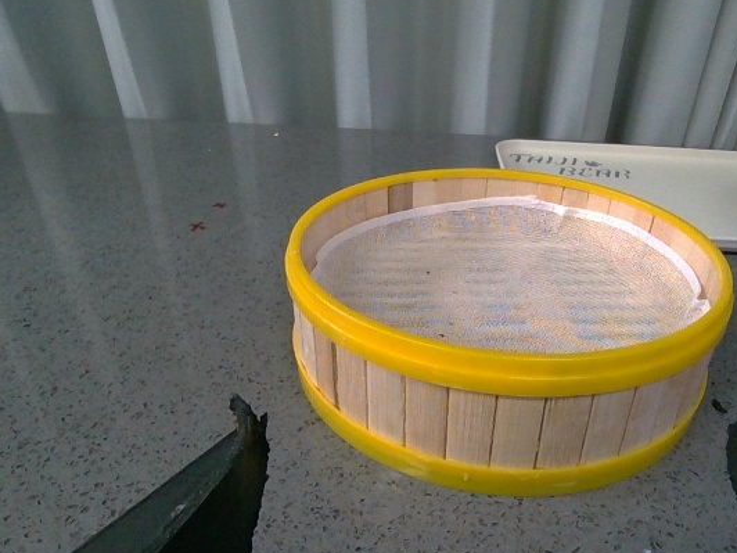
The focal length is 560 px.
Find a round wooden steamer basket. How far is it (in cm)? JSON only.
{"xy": [453, 416], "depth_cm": 20.4}
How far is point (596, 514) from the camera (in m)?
0.215
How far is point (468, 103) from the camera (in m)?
0.709
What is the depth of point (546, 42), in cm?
68.2
